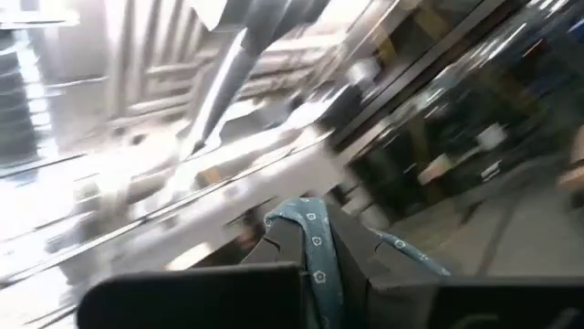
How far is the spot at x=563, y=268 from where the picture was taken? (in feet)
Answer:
Approximately 7.8 feet
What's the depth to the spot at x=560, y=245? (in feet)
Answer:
Approximately 8.6 feet
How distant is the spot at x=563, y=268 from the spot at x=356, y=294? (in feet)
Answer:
Approximately 10.7 feet
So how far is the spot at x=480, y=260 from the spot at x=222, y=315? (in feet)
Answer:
Approximately 12.9 feet
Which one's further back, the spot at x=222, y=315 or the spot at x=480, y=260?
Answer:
The spot at x=480, y=260
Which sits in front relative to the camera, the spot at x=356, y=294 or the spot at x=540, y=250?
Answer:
The spot at x=356, y=294
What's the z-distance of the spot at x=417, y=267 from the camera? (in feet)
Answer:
Approximately 0.2 feet
